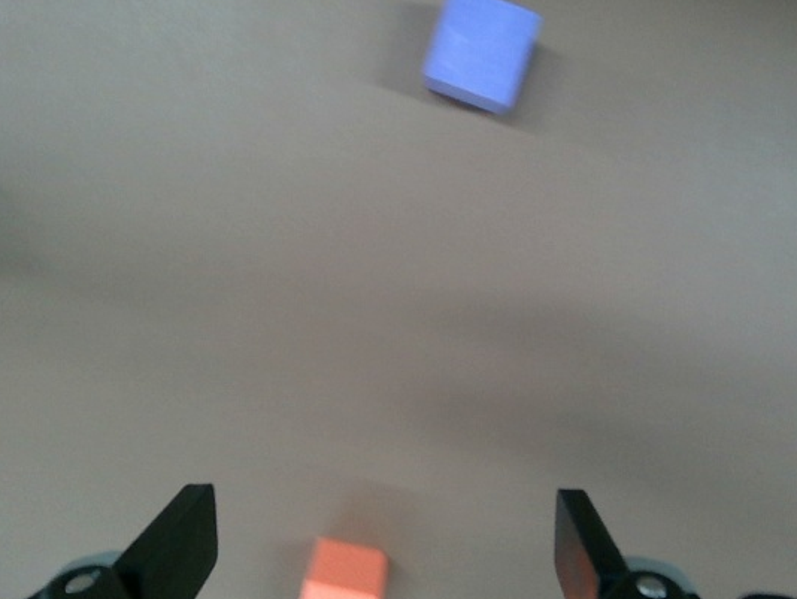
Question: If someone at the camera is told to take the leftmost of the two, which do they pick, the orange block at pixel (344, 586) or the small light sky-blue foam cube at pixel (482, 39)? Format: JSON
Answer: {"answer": "the orange block"}

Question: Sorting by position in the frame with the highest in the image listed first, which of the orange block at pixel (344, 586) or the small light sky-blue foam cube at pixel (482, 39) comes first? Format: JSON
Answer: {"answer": "the small light sky-blue foam cube"}

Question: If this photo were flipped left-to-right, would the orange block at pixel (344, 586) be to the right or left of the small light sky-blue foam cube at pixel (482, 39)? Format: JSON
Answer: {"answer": "right"}

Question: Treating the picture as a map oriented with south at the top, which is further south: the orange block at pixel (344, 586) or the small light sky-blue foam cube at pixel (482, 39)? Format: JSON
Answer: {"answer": "the small light sky-blue foam cube"}

